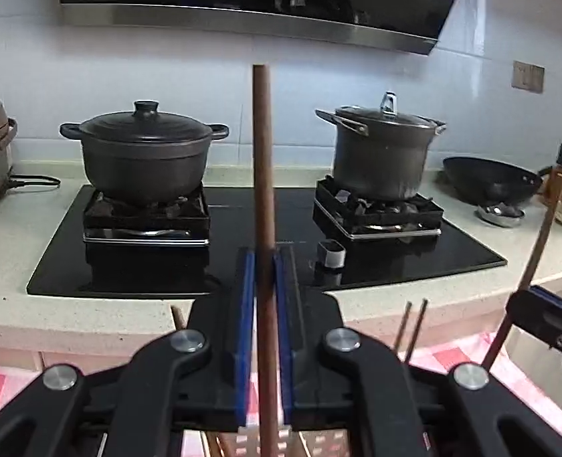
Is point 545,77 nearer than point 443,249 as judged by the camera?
No

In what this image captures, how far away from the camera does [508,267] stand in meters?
0.689

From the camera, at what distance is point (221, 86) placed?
3.093 ft

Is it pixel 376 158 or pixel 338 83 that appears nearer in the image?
pixel 376 158

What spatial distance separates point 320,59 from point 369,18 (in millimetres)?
178

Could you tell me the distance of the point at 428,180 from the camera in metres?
1.180

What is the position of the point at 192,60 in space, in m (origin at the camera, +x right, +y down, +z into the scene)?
(-0.209, -0.391, 0.899)

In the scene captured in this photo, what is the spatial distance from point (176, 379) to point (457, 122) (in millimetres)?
1271

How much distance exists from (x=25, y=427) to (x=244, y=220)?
0.746m

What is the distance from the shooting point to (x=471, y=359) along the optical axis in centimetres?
59.1

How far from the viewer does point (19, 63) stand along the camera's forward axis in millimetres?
784

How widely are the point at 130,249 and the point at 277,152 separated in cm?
53.1

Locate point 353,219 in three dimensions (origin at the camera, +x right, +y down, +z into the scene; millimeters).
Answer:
(132, -14, 745)

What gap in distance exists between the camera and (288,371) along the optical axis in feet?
0.260

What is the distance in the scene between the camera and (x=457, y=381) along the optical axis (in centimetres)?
6.9

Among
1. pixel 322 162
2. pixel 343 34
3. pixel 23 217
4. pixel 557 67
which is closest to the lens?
pixel 23 217

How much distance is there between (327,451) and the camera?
1.090ft
